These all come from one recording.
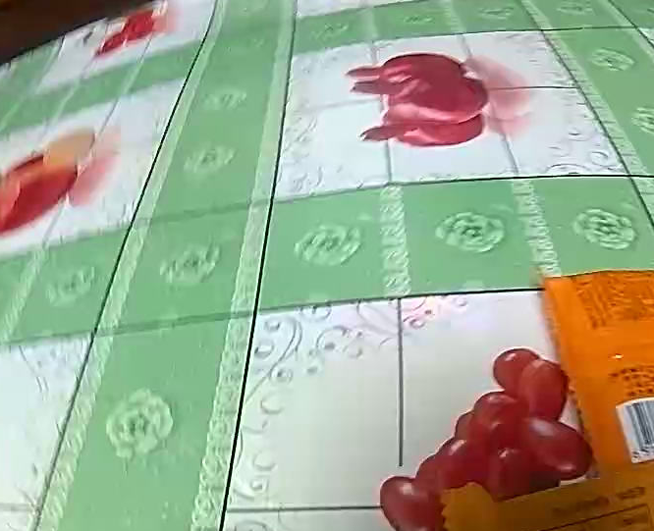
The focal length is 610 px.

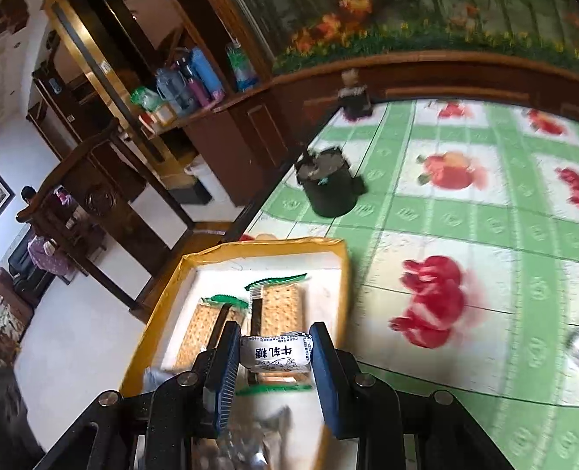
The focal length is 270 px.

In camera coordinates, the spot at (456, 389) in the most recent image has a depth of 5.5 inches.
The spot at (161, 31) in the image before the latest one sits 16.7 inches from the camera.
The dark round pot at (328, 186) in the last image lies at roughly 11.0 inches from the camera.
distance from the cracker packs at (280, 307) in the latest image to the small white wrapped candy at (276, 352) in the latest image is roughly 4.2 inches
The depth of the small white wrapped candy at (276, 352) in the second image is 4.5 inches.
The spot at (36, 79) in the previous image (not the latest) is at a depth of 17.1 inches.
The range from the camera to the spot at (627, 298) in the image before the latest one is 6.4 inches.
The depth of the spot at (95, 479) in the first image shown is 6.4 inches.
